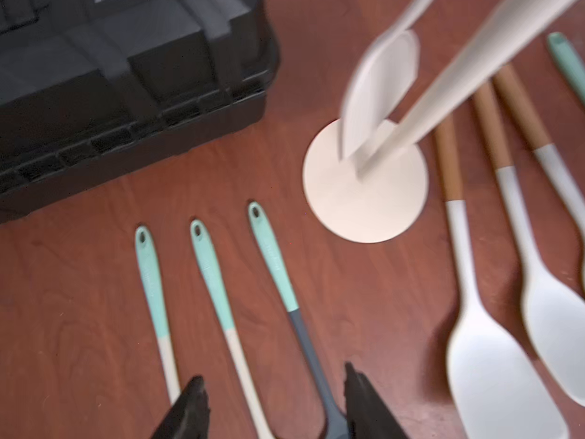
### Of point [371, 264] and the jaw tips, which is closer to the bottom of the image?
the jaw tips

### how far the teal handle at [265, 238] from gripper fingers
approx. 25.2 cm

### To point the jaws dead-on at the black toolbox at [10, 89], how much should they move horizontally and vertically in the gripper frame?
left: 16.7 cm, up: 5.8 cm

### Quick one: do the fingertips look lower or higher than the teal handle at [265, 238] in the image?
lower

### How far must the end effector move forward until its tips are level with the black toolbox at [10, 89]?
approx. 14.4 cm

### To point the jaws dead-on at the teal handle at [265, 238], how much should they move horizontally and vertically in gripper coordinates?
left: 1.5 cm, down: 10.1 cm

